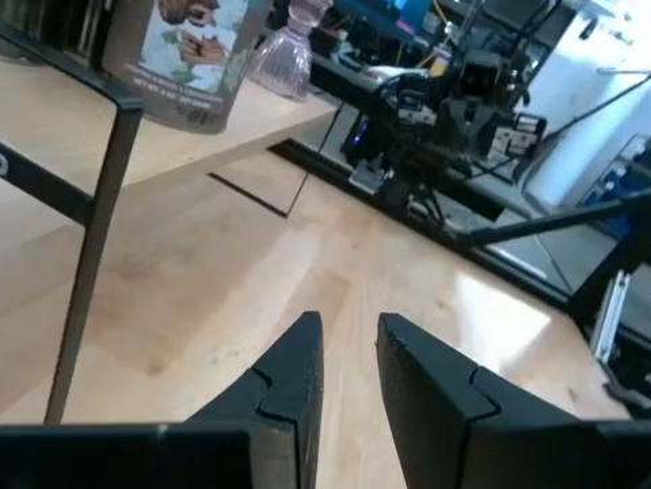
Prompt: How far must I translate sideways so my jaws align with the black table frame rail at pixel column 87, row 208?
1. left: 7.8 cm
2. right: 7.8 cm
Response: 1. left: 7.8 cm

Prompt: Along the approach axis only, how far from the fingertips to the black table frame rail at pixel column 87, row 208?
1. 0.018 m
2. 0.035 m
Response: 2. 0.035 m

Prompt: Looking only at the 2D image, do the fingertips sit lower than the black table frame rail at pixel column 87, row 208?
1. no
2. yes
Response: 2. yes

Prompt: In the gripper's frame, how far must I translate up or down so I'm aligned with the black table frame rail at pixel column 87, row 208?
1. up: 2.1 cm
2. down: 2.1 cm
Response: 1. up: 2.1 cm

